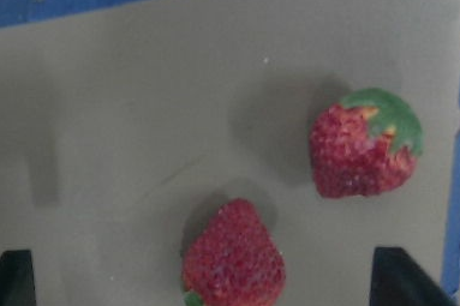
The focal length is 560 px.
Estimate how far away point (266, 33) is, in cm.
16.7
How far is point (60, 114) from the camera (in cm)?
16.0
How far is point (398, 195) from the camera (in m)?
0.20
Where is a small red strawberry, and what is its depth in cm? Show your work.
Position in the image: (232, 264)
Endpoints: (195, 240), (275, 299)
Apparent size = √((275 - 195)² + (299 - 240)²) = 99 px
Physical size ≈ 3.0 cm
Distance = focal length · physical size / apparent size = 560 · 3.0 / 99 = 17.0 cm
